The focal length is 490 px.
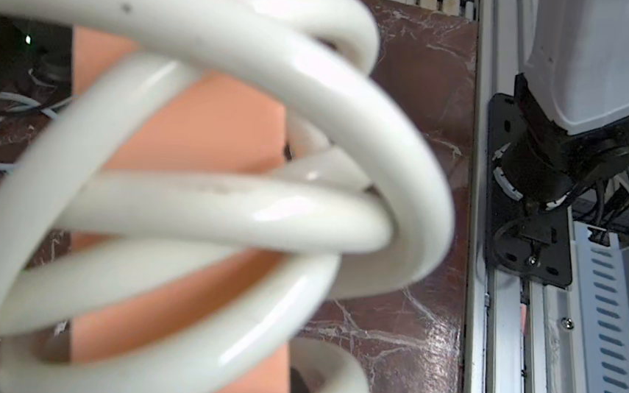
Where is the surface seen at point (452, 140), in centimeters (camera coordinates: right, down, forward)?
(14.3, -6.1, 59.4)

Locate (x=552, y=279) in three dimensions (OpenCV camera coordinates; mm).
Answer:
(202, 63, 528)

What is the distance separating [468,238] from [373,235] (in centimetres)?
49.3

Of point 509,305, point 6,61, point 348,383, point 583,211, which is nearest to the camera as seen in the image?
point 348,383

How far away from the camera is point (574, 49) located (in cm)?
35.8

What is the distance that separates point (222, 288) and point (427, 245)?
0.090 feet

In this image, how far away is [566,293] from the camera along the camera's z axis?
534 millimetres

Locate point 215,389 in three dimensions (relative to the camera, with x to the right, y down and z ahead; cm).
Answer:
(-1.3, 2.2, 6.3)

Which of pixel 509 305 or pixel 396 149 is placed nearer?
pixel 396 149

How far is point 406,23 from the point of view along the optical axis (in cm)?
67.0

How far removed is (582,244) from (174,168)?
1.848 feet

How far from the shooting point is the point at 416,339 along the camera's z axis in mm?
487

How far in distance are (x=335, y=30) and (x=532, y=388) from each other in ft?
1.577

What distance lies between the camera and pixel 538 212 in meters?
0.552

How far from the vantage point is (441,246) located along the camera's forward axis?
0.074 metres

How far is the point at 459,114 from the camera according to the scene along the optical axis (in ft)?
2.013

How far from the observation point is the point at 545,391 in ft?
1.614

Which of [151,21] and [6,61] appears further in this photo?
[6,61]

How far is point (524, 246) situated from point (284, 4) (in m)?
0.512

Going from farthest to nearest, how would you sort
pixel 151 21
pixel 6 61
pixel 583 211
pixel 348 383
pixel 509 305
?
pixel 583 211
pixel 509 305
pixel 6 61
pixel 348 383
pixel 151 21

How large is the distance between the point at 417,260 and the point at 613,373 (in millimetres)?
504

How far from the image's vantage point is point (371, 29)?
0.249ft
